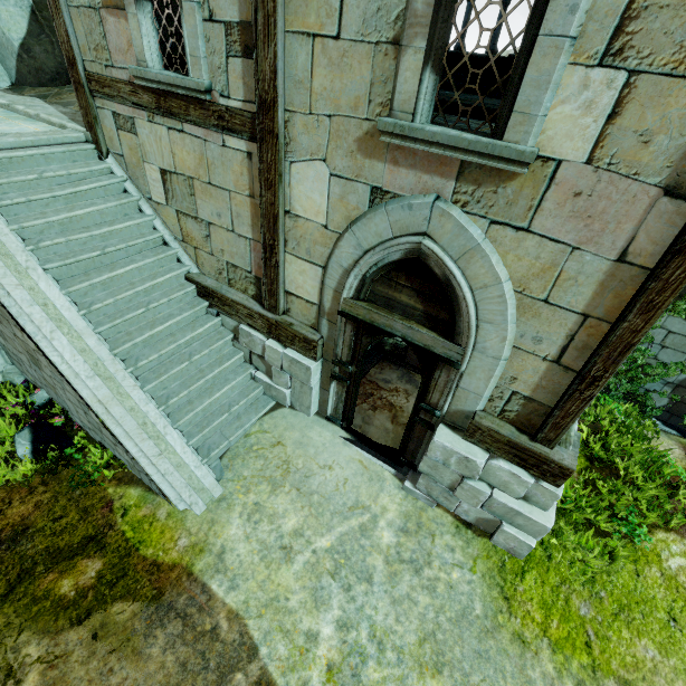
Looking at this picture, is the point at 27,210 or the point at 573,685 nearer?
the point at 573,685

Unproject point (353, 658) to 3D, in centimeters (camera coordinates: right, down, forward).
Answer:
(12, 365, 407)

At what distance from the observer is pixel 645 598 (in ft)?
15.6

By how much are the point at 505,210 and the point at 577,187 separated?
575mm

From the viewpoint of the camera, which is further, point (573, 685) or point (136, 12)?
point (136, 12)

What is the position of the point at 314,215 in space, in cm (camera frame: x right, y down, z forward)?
(-36, -164, 461)

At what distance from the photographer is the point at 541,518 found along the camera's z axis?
4.45 metres

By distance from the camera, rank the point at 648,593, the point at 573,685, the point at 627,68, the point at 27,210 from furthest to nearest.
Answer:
the point at 27,210
the point at 648,593
the point at 573,685
the point at 627,68

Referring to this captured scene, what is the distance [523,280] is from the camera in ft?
11.9

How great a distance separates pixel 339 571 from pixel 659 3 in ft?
20.2

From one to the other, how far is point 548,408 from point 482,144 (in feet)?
9.61

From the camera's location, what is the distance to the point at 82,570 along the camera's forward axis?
14.7ft

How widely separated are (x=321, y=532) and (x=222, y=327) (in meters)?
3.90

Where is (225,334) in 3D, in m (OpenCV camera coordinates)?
(-2.15, -0.15, 6.53)

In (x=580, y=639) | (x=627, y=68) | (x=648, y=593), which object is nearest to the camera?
(x=627, y=68)

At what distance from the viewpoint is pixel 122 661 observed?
3.86 m

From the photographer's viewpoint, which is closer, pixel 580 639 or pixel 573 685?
pixel 573 685

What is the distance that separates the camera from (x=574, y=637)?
174 inches

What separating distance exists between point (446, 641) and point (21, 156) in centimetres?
903

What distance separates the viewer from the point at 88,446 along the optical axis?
549cm

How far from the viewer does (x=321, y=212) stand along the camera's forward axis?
454 centimetres

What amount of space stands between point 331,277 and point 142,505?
4.27 meters

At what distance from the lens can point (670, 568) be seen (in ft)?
16.4
